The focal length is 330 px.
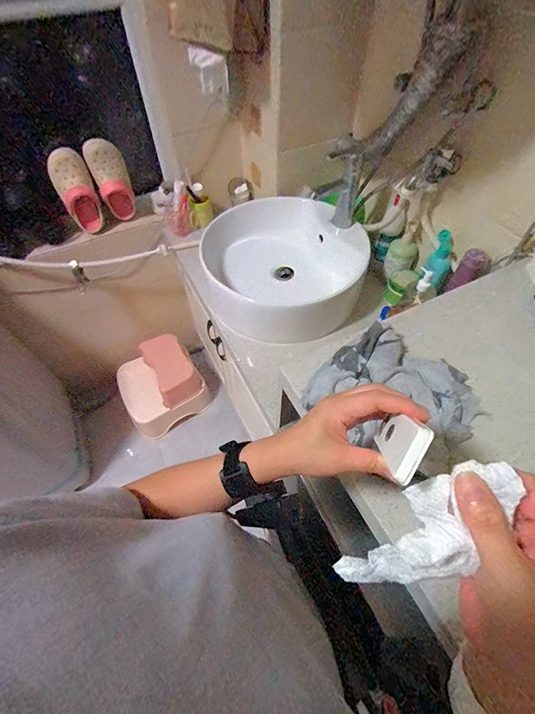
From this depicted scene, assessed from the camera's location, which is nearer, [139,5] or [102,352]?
[139,5]

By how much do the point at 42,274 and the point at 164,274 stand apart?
1.415ft

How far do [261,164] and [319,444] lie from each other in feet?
3.50

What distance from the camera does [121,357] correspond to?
1664mm

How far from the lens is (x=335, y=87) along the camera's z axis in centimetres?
91.0

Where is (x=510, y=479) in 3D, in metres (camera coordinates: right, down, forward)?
(0.144, 0.073, 0.196)

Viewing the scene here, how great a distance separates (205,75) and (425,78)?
53.4 centimetres

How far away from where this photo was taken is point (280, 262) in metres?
1.01

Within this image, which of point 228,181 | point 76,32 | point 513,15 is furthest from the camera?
point 228,181

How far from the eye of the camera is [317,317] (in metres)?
0.91

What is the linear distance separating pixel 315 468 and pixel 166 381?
3.999 feet

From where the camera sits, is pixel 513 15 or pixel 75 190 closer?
pixel 513 15

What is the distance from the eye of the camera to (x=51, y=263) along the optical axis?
1083 millimetres

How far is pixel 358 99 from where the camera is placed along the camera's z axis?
950mm

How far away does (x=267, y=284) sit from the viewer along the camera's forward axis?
3.300 feet

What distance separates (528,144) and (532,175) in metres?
0.06

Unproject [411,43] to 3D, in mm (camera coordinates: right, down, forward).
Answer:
(370, -803, 845)

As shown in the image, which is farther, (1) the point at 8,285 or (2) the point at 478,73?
(1) the point at 8,285

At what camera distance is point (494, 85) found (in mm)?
623

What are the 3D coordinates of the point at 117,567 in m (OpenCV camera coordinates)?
(-0.104, 0.146, 0.228)

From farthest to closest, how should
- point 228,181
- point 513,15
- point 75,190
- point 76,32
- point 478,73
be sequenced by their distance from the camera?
point 228,181, point 75,190, point 76,32, point 478,73, point 513,15

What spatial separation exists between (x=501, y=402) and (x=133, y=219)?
1229 mm

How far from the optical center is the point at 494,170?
2.329 feet
